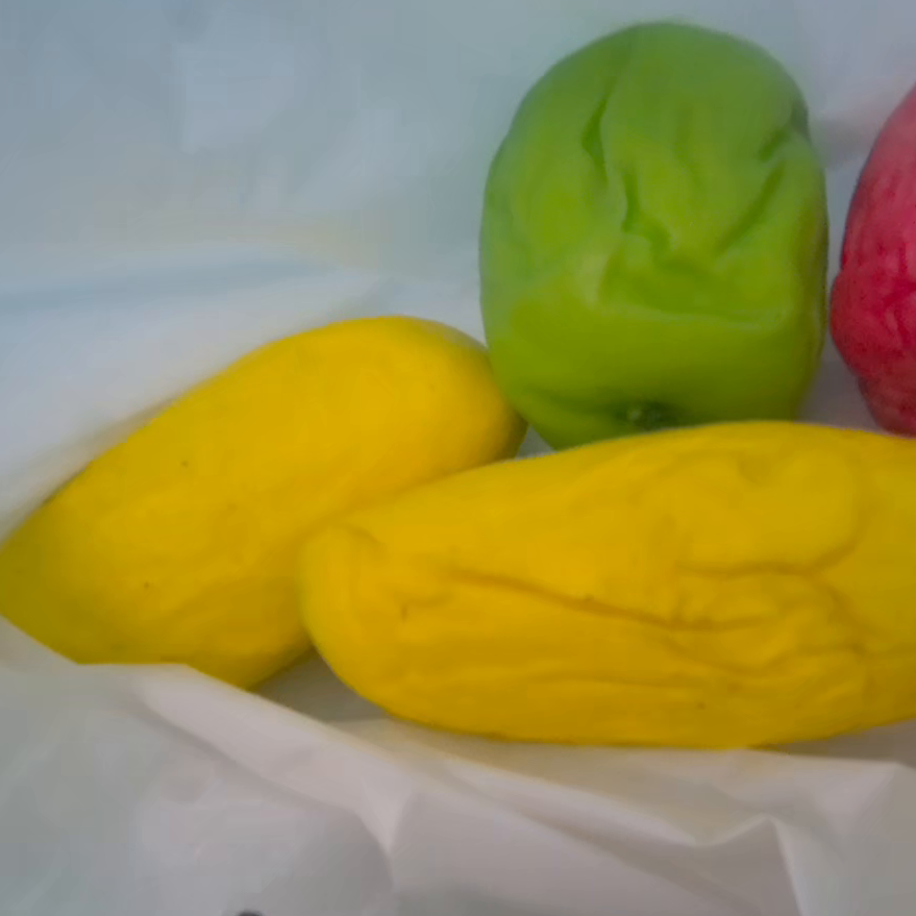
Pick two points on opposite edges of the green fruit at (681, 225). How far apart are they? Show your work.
Physical span ≈ 5.4 cm
Endpoints: (481, 251), (824, 207)
Span in pixels = √((824 - 481)² + (251 - 207)²) = 346 px
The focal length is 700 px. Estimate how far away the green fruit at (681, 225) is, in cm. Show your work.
Depth = focal length · physical span / span in pixels = 700 · 5.4 / 346 = 10.9 cm
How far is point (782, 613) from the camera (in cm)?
9.3
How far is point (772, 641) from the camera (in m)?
0.09
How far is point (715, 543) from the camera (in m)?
0.09
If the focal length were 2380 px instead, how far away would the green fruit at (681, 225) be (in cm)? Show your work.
Depth = focal length · physical span / span in pixels = 2380 · 5.4 / 346 = 37.1 cm
